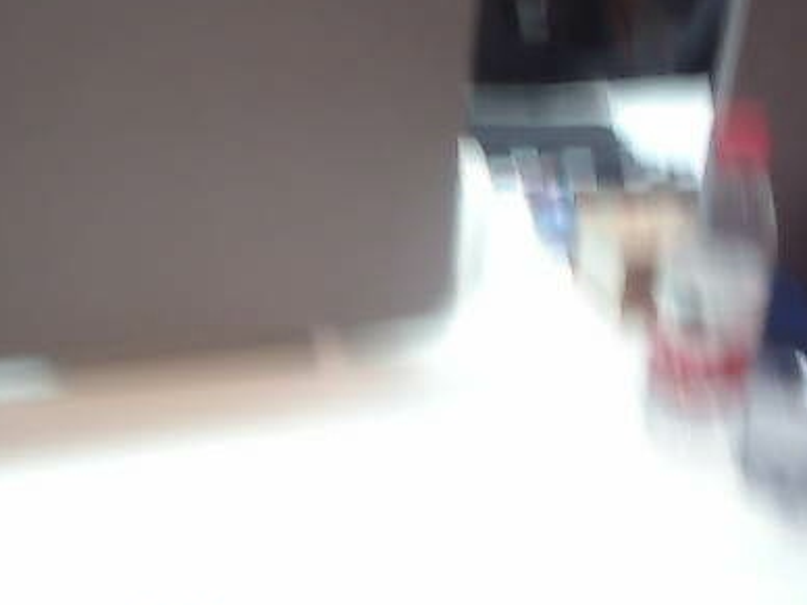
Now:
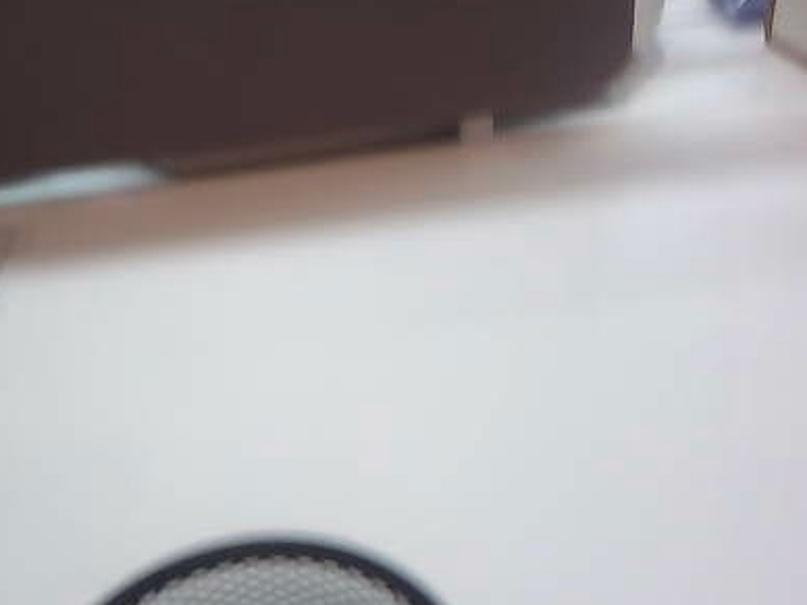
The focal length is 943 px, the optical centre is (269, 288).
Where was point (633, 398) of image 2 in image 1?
out of view
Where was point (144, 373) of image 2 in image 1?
[26, 602]
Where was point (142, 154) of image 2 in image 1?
[35, 360]
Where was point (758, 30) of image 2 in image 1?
[566, 263]
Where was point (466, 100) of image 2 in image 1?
[317, 331]
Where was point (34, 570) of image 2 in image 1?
out of view
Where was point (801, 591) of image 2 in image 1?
out of view
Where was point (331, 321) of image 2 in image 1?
[188, 554]
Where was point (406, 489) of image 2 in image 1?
out of view
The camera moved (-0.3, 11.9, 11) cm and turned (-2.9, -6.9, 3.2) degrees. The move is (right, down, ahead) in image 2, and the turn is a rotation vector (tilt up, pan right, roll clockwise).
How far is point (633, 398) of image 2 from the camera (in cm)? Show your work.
Match in image 1: out of view, so can't triangulate
Depth by eye ≈ 39.9 cm
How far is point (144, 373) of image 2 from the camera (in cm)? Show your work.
Match in image 1: (26, 602)
Lens distortion: small
With the camera's turn undone = (26, 602) rotated by (2.9, 6.9, -3.2) degrees = (163, 553)
Disparity in y = 553 - 373 = 180 px
Pixels from centre = 553 - 288 = 265 px
Depth = (focal length · move down - pixels from centre · move ahead) / disparity = (943 · 11.9 - 265 · 11) / 180 = (11221.7 - 2915) / 180 = 8306.7 / 180 = 46.1 cm
